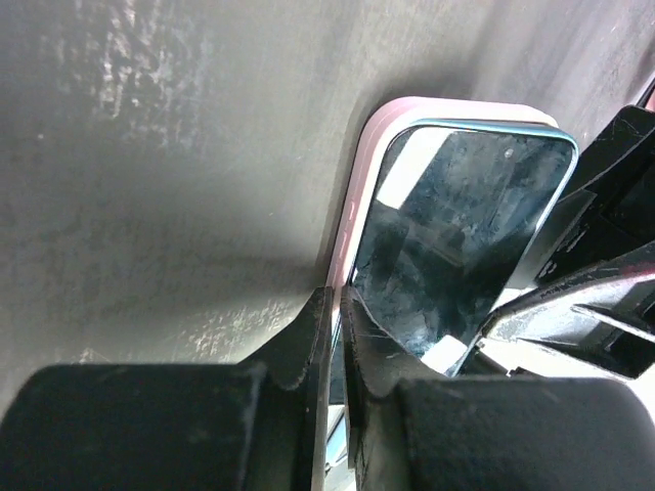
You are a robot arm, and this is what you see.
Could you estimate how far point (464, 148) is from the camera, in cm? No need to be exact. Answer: 13cm
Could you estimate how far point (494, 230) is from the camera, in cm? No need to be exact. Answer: 16cm
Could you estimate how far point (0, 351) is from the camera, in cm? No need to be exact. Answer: 7cm
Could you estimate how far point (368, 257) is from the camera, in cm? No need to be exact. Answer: 14cm
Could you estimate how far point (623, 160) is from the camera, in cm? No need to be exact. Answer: 18cm
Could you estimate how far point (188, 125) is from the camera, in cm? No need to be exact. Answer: 8cm
